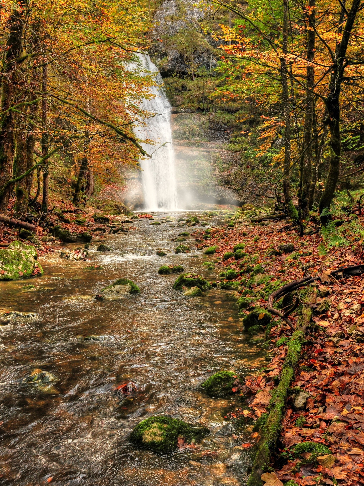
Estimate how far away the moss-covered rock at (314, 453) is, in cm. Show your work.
Edges: (292, 452), (331, 452)
Physical size: about 31.6 cm
Apparent size = 331 - 292 = 39 px
Focal length: about 350 px
Depth = focal length * physical size / apparent size = 350 * 31.6 / 39 = 283.6 cm
